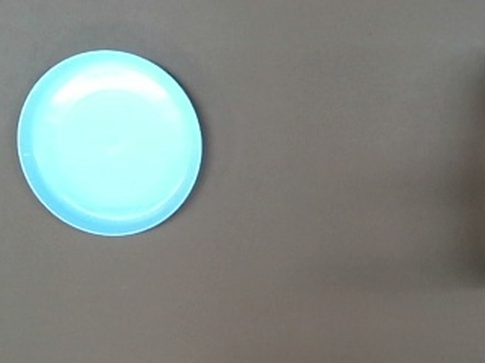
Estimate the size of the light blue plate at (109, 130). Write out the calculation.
Physical span ≈ 18.4 cm
Edges: (110, 52), (110, 235)
Span in the image = 235 - 52 = 183 px
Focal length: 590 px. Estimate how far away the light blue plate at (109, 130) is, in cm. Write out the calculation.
Depth = focal length * physical span / span in the image = 590 * 18.4 / 183 = 59.3 cm
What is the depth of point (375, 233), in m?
0.633
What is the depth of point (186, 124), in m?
0.594
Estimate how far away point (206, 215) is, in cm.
62.4
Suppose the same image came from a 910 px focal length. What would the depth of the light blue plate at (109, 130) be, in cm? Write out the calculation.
Depth = focal length * physical span / span in the image = 910 * 18.4 / 183 = 91.5 cm
